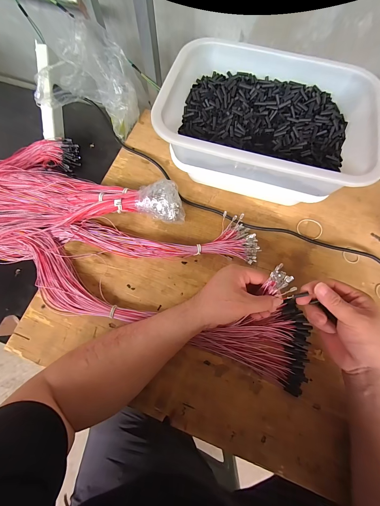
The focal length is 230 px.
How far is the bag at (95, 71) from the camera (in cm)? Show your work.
Endpoints: (37, 70), (139, 112)
Real span ≈ 22.9 cm
Span in pixels = √((139 − 37)² + (112 − 70)²) = 110 px
Depth = focal length × real span / span in pixels = 230 × 22.9 / 110 = 47.9 cm
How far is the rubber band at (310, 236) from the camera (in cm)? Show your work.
Endpoints: (296, 224), (323, 232)
Real span ≈ 5.3 cm
Span in pixels = √((323 − 296)² + (232 − 224)²) = 28 px
Depth = focal length × real span / span in pixels = 230 × 5.3 / 28 = 43.5 cm
